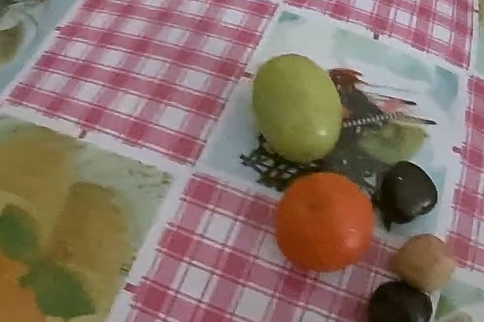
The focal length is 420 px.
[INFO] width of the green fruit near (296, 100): 36 millimetres
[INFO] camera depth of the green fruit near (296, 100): 168 millimetres
